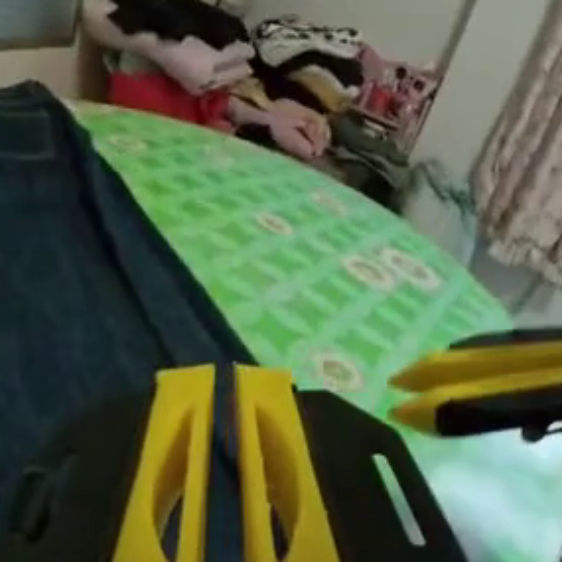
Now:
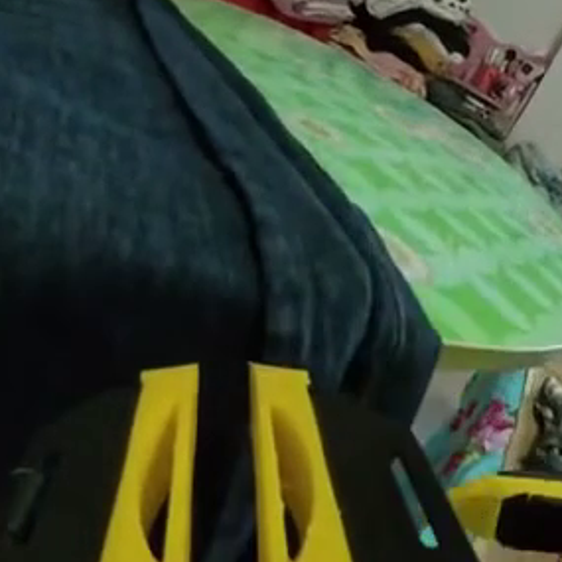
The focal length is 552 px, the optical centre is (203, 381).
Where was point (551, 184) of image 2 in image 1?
[459, 198]
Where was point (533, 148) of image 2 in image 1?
[436, 164]
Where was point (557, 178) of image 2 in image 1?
[463, 190]
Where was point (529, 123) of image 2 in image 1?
[429, 140]
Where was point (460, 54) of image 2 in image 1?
[355, 85]
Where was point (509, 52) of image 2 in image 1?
[399, 69]
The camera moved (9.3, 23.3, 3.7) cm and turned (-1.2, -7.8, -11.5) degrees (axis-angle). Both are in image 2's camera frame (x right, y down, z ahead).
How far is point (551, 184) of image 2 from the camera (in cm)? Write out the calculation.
Same point in image 1: (459, 198)
Lens distortion: too large to triangulate
Depth ≈ 181.9 cm
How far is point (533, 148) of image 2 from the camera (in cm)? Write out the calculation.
Same point in image 1: (436, 164)
Lens distortion: too large to triangulate
Depth ≈ 190.6 cm
